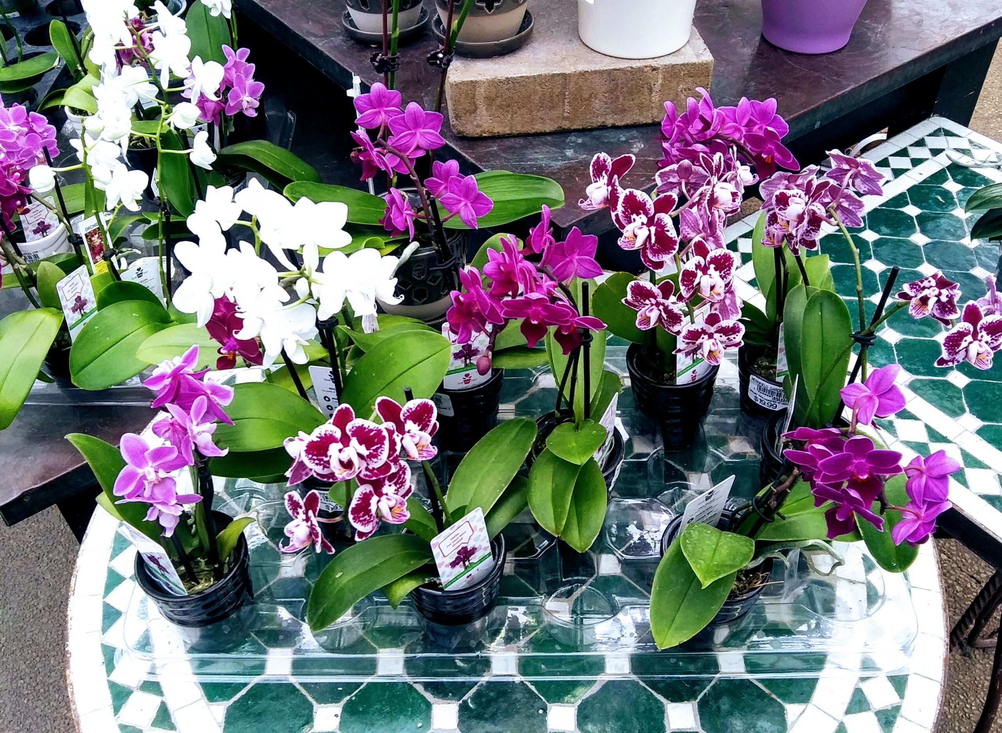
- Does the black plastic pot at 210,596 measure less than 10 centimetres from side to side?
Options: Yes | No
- Yes
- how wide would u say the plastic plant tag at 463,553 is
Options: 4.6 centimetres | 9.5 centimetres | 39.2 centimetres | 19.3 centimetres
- 4.6 centimetres
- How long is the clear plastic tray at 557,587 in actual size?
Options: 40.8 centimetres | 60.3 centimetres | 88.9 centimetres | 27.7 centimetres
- 60.3 centimetres
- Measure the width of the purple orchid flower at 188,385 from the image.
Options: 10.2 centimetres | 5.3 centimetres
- 5.3 centimetres
